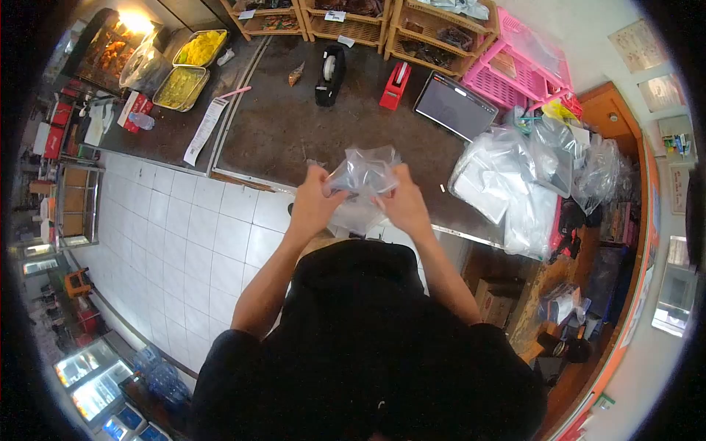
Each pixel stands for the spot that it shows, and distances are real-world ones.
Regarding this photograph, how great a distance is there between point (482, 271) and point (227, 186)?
1749mm

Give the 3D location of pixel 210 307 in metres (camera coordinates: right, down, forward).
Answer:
(-1.230, 0.731, 1.473)

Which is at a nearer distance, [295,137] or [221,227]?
[295,137]

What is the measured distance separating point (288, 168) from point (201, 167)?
35.5 centimetres

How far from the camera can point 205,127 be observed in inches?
25.69

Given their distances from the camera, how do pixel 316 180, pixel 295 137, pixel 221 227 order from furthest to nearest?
pixel 221 227 > pixel 295 137 > pixel 316 180

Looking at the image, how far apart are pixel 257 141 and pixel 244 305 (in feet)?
1.79

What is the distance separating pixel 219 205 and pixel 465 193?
159.5 cm

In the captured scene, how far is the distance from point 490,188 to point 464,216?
0.14 m

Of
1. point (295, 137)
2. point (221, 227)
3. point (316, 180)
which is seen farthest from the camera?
point (221, 227)

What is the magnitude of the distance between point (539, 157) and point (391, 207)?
70.8cm

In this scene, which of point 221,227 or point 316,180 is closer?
point 316,180

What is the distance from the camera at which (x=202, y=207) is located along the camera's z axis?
57.26 inches

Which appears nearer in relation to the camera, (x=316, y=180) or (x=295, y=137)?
(x=316, y=180)

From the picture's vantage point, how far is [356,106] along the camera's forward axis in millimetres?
697

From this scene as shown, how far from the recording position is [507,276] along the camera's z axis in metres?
0.80

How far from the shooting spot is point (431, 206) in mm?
710

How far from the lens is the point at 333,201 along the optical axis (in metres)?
0.42

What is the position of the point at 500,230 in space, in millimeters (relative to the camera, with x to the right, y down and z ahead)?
(514, 41, 712)

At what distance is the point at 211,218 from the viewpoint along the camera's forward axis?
1.47 meters

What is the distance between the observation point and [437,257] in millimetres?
371

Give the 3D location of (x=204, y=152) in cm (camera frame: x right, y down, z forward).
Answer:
(-56.6, -24.4, 66.2)

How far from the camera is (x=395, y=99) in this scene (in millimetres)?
678
